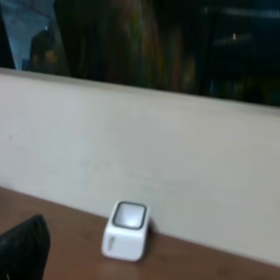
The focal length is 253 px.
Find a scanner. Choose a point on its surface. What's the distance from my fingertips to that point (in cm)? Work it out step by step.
Where the fingertips would meet: pixel (169, 231), depth ~ 9.5 cm
Scanner: pixel (125, 232), depth ~ 53.0 cm
Ahead = object depth - fingertip depth = 53.0 - 9.5 = 43.5 cm
Right of the fingertips ~ -9.4 cm
Down from the fingertips ~ 16.1 cm
Total distance = sqrt(ahead**2 + right**2 + down**2) = sqrt(43.5**2 + (-9.4)**2 + 16.1**2) = 47.3 cm
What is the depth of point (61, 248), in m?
0.540
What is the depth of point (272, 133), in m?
0.572
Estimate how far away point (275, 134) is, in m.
0.571
